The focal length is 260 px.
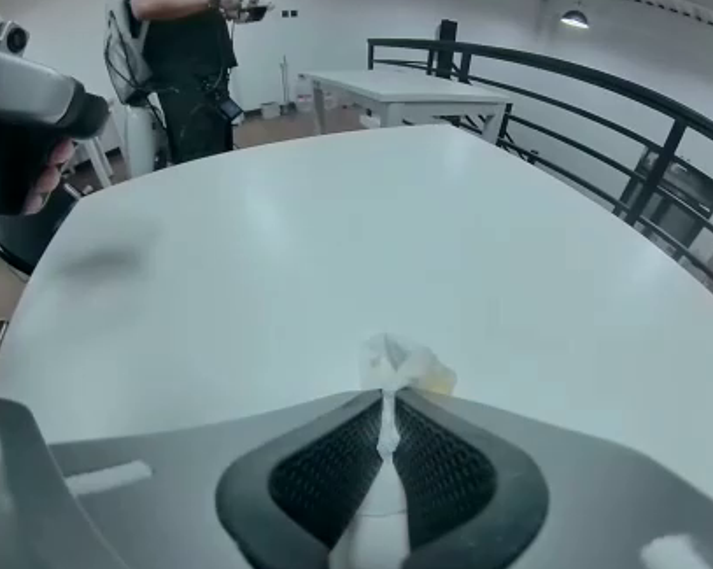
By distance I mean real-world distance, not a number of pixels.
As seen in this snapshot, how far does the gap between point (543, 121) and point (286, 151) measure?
17.887 feet

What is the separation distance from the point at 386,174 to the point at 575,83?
17.879 feet

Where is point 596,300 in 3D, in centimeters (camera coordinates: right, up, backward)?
(16.7, -1.5, -14.1)

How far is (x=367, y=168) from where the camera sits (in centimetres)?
27.6

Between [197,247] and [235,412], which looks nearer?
[235,412]

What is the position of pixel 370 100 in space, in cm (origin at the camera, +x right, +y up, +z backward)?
(2.8, 55.5, -69.1)

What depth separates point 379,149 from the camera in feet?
1.027

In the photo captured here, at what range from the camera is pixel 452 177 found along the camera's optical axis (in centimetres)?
26.1

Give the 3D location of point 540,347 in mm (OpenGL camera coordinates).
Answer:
(102, -38, -126)

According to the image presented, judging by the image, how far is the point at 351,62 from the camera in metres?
3.131

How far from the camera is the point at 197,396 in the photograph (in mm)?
123

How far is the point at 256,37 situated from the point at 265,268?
4.118 m

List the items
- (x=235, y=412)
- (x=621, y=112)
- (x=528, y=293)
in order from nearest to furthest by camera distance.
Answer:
1. (x=235, y=412)
2. (x=528, y=293)
3. (x=621, y=112)

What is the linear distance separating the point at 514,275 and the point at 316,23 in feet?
14.072

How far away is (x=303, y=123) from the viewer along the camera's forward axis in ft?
10.453

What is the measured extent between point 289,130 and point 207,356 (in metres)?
3.537

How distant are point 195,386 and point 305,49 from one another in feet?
14.038

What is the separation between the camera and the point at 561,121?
128.01 inches

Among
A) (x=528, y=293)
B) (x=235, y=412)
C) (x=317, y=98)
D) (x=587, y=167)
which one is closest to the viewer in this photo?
(x=235, y=412)

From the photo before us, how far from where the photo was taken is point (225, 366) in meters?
0.133

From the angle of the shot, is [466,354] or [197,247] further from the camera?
[197,247]

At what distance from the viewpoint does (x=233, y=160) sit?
0.996ft
